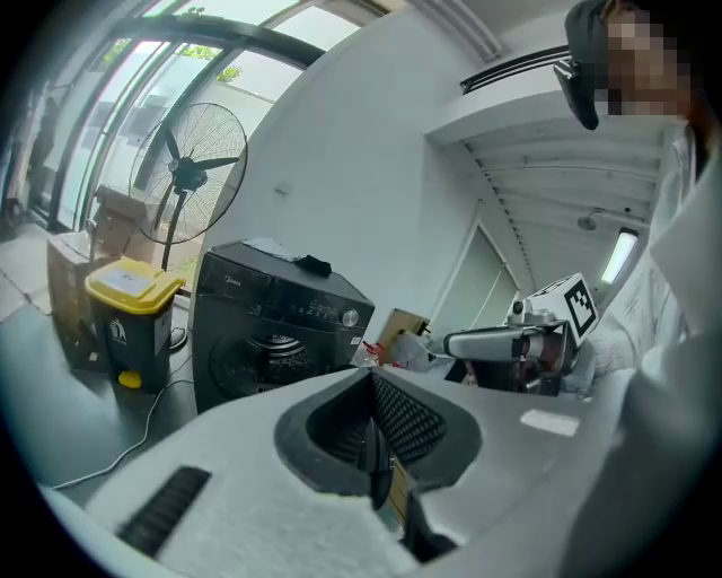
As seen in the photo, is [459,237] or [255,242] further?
[459,237]

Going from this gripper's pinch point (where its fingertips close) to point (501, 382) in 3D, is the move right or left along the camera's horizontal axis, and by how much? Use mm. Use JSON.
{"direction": "right", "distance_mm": 160}

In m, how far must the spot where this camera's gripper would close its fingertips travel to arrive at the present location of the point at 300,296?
0.450

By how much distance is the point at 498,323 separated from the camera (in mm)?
3848

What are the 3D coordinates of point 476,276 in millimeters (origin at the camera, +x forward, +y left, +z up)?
(2596, -1870, 177)

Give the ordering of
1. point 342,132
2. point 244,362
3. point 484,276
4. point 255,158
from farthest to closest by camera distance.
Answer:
point 484,276 > point 342,132 > point 255,158 > point 244,362

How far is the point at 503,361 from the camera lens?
5.39 inches

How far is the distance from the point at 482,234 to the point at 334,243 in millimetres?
2403

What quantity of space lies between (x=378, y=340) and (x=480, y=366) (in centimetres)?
167.6

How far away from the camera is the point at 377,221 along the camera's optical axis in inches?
54.87

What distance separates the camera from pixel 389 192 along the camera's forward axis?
1354 mm

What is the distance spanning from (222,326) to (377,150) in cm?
155.3

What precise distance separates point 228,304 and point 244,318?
6.5 cm

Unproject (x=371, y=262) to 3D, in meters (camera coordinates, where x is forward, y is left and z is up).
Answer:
(1.488, -0.047, 0.212)

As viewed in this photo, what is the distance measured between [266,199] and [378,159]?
930 mm

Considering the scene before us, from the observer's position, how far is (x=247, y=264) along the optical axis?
42.4 cm

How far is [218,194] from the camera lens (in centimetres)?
64.0

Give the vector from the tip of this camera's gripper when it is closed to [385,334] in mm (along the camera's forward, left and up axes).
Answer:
(1658, -193, -463)

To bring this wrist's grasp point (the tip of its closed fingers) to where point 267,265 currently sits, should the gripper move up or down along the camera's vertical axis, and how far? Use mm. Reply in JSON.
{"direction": "up", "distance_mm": 122}

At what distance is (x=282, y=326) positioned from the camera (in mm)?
510

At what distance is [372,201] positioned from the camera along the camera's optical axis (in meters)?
1.319

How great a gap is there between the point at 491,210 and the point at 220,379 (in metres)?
3.152

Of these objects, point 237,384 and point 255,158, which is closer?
point 237,384

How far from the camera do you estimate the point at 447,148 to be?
4.631 feet

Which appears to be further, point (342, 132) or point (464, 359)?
point (342, 132)

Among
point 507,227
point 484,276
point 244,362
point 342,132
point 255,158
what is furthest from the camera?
point 484,276

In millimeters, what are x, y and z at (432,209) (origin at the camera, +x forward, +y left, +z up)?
(1598, -680, 793)
